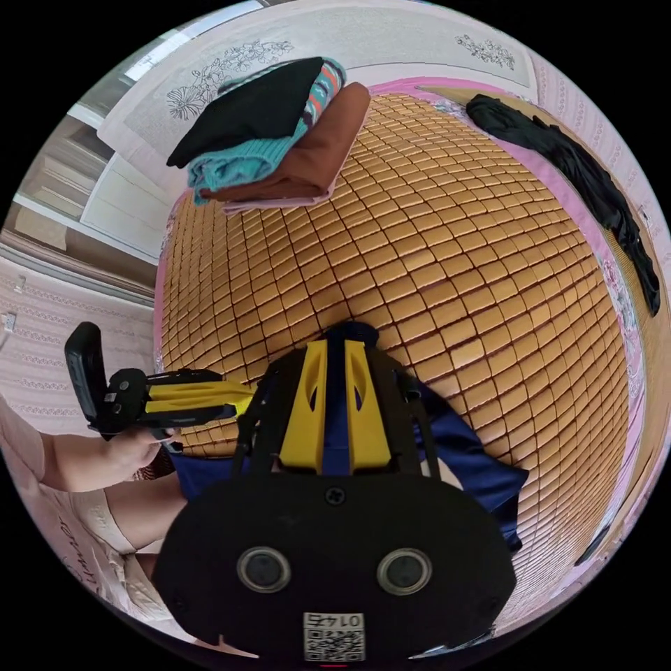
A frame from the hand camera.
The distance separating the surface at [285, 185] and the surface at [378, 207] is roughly 5.4 inches.
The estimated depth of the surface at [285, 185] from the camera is 8.8 inches.
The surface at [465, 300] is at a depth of 7.5 inches.
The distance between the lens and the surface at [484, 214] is 7.7 inches.
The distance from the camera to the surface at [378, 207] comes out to 9.6 inches.
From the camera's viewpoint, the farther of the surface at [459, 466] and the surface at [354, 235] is the surface at [354, 235].
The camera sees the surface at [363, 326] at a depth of 8.5 inches.
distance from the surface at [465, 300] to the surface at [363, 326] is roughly 4.8 inches
